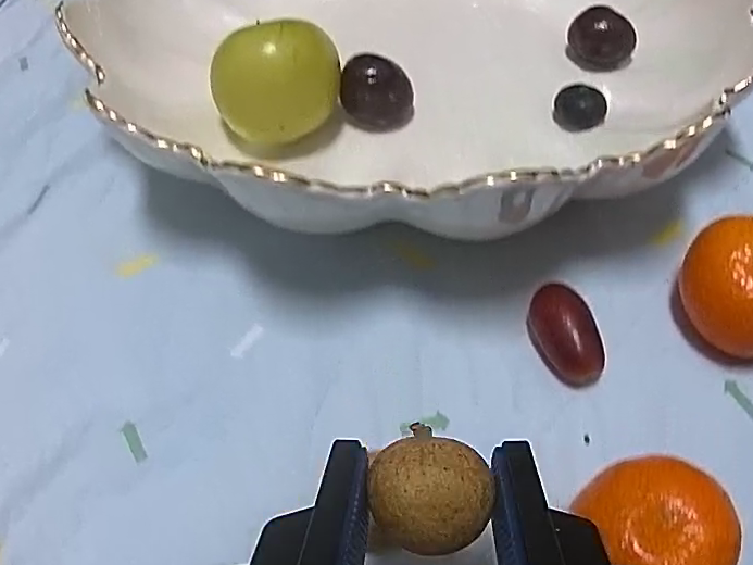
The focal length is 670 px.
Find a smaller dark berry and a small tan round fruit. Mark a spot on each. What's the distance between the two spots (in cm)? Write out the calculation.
Smaller dark berry: pixel (581, 105), depth ≈ 24.4 cm
Small tan round fruit: pixel (431, 494), depth ≈ 10.4 cm
Difference in the image plane ≈ 11.9 cm
Depth difference = 24.4 − 10.4 = 14.0 cm
Total distance = √(difference in the image plane² + depth difference²) = √(11.9² + 14.0²) = 18.4 cm
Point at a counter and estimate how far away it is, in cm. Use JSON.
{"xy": [24, 378], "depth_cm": 19.6}
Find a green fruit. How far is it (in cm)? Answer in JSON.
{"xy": [274, 80], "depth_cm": 21.6}
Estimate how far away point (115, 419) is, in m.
0.190
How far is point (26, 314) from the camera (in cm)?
21.0
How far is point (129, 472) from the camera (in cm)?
18.1
